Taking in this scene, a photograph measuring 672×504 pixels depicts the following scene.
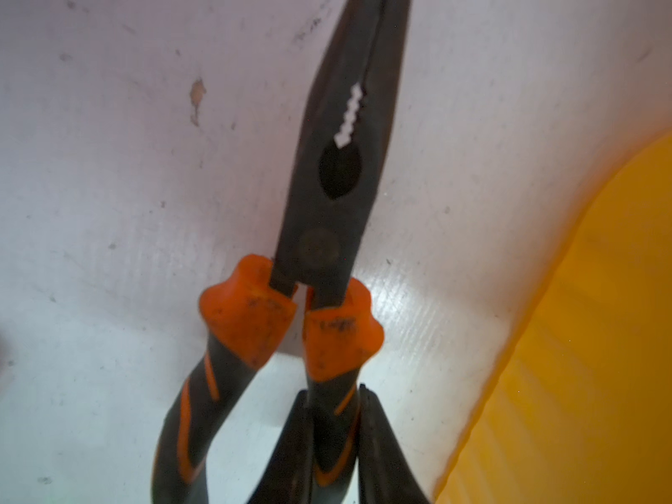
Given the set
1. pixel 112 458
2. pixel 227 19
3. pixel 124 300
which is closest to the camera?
pixel 227 19

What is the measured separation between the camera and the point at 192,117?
0.076m

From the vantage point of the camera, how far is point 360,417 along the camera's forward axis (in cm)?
8.0

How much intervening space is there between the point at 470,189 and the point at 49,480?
0.666ft

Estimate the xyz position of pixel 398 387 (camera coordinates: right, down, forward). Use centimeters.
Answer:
(2.7, 5.4, 12.1)

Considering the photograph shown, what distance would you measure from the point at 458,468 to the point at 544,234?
111 millimetres

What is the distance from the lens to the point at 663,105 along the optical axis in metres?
0.085

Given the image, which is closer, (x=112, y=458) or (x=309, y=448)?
(x=309, y=448)

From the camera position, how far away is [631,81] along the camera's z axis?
0.267 ft

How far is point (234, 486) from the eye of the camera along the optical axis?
13.6 cm

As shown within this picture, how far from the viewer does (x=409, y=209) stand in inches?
3.58

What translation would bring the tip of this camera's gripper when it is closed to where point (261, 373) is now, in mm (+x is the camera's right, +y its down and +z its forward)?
(-28, -4, 16)

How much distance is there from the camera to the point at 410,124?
81mm

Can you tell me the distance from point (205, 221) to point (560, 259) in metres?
0.121

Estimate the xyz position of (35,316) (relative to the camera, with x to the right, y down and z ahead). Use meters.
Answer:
(-0.100, 0.020, 0.093)

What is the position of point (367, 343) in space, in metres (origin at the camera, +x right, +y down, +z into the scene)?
(0.008, 0.022, 0.073)

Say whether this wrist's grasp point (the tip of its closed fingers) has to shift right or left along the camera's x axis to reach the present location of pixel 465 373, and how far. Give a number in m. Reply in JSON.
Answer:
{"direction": "right", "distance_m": 0.056}

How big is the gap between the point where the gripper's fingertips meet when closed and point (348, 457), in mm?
18

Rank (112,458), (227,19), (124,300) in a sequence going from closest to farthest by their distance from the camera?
1. (227,19)
2. (124,300)
3. (112,458)

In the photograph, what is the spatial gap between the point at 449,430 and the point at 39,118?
0.183 metres

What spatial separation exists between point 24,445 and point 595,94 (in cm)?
23.4

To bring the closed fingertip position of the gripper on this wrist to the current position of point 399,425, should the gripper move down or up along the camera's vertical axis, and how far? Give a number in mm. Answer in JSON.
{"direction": "down", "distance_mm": 25}

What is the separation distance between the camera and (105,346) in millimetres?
100

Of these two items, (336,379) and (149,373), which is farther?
(149,373)

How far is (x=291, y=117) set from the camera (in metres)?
0.078

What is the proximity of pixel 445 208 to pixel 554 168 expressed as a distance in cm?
3.5
